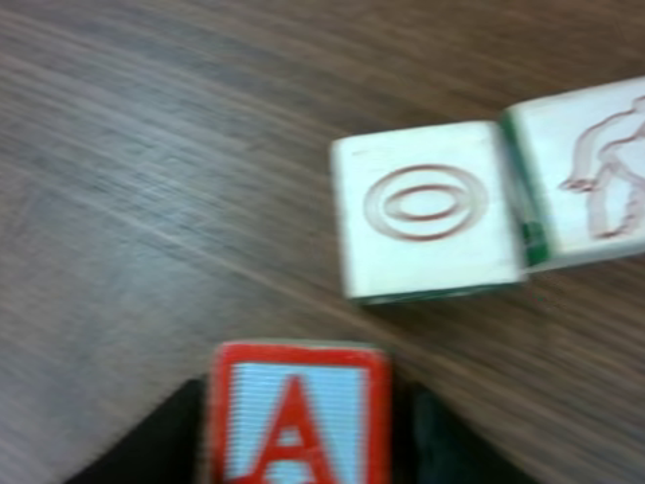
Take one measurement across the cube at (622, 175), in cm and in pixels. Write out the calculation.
Physical size ≈ 3.1 cm
Edge pixels: (604, 86), (638, 252)
Apparent size = sqrt((638 - 604)^2 + (252 - 86)^2) = 169 px
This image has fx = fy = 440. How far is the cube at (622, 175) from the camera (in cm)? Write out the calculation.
Distance = focal length * physical size / apparent size = 440 * 3.1 / 169 = 8.1 cm
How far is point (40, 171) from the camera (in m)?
0.12
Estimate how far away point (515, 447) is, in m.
0.10
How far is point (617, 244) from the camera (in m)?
0.07
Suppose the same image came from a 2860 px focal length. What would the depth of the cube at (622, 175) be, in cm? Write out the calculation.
Distance = focal length * physical size / apparent size = 2860 * 3.1 / 169 = 52.5 cm
